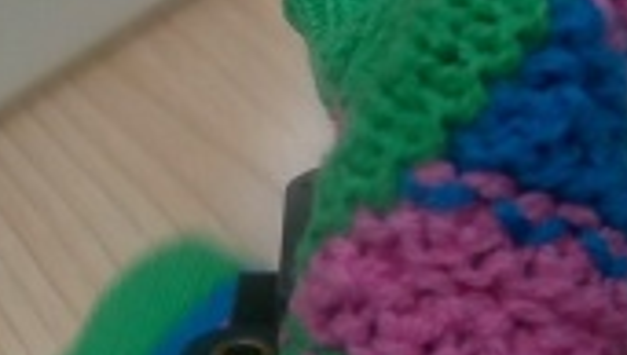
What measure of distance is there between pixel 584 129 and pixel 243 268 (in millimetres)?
122

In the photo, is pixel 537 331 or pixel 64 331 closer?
pixel 537 331

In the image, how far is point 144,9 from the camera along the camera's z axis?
0.207m

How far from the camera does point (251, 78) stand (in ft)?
0.678

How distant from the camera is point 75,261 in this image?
0.182m

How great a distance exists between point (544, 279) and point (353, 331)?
0.016 metres

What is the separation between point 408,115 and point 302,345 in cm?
2.3

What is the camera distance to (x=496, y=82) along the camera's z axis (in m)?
0.067

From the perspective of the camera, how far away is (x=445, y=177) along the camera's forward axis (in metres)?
0.066

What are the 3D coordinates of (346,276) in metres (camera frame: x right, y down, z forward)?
(0.003, 0.008, 0.068)

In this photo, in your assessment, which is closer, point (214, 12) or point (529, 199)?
point (529, 199)

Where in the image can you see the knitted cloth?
[478, 290]

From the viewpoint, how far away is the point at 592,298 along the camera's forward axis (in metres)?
0.065

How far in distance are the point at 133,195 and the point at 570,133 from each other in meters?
0.140

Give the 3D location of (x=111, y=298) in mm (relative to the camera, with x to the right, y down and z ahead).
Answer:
(-45, 27, 176)

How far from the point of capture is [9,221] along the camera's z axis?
0.616ft

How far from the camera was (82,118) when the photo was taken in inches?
7.95

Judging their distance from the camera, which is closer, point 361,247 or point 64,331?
point 361,247
